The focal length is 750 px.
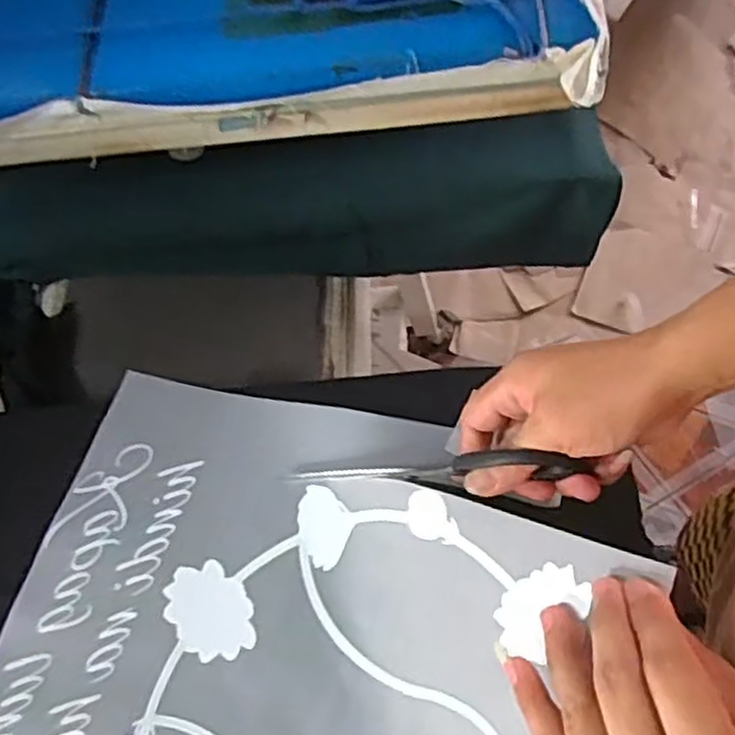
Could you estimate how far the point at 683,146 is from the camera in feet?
5.008

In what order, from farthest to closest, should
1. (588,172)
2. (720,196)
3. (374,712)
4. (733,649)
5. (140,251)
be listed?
1. (720,196)
2. (140,251)
3. (588,172)
4. (733,649)
5. (374,712)

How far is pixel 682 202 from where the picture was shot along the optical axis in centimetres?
151.5

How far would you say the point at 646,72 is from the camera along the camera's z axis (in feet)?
5.075

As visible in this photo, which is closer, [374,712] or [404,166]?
[374,712]

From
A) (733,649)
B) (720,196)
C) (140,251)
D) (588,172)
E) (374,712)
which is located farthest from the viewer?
(720,196)

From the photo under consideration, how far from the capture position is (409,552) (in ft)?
1.348

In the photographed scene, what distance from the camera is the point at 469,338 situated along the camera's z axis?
1494mm

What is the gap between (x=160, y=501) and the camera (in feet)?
1.602

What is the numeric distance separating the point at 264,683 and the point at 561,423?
0.743 ft

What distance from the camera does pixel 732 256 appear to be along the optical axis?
4.774ft

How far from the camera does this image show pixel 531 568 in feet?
1.116

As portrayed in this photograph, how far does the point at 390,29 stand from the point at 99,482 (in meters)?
0.325

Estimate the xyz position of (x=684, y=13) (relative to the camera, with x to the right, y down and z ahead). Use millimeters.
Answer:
(693, -766, 1560)

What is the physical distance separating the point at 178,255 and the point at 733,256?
4.020 feet

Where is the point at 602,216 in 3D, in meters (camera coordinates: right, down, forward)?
(0.186, -0.117, 0.568)

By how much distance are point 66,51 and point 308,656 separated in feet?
1.233

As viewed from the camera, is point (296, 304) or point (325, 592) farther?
point (296, 304)

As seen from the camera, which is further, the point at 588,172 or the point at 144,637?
the point at 588,172

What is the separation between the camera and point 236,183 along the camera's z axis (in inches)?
22.70

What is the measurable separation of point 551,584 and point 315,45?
1.069ft

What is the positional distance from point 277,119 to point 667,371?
0.277 metres

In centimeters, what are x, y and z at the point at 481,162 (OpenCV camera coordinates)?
(8.8, -15.0, 55.3)
